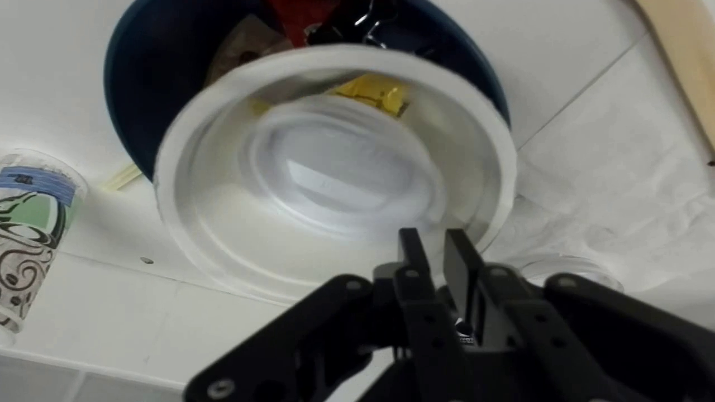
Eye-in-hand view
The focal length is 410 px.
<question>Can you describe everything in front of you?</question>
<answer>My black gripper is over a white surface, in front of a white bowl that holds a blurry, clear or whitish container and something yellow. Behind the bowl is a dark blue container with red and black items in it. A patterned cup lies at the left, and there is crumpled white material and a light wooden-looking piece at the right.</answer>
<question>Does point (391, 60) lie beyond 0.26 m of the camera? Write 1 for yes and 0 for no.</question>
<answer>0</answer>
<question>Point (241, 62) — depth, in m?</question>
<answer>~0.209 m.</answer>
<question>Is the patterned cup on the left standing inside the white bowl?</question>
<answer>No, the patterned cup is outside the white bowl, on the white surface.</answer>
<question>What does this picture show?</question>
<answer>It shows a black gripper reaching toward a white bowl with a dark blue container behind it, on a white surface with a patterned cup off to the left.</answer>
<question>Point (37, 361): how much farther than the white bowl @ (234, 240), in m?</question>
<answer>~0.175 m.</answer>
